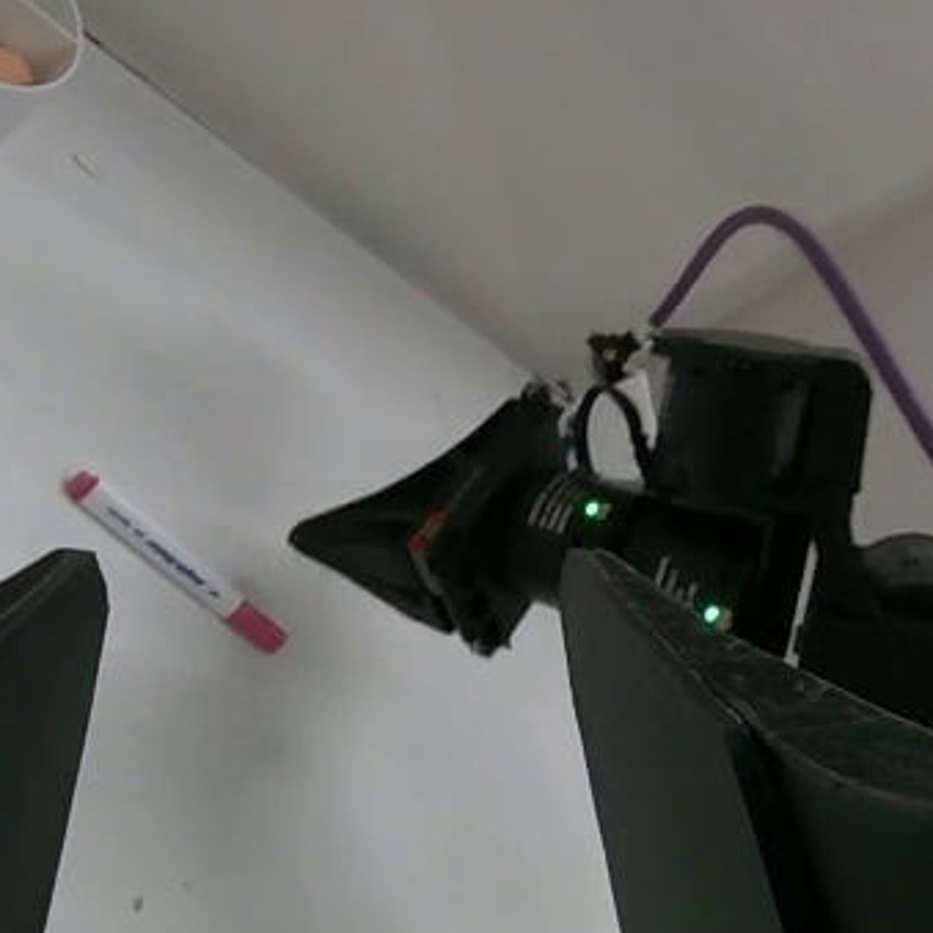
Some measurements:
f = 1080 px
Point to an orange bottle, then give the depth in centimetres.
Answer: no orange bottle in view
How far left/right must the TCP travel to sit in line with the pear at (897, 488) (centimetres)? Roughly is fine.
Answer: not in view
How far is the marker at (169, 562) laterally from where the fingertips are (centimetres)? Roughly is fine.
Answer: left 8
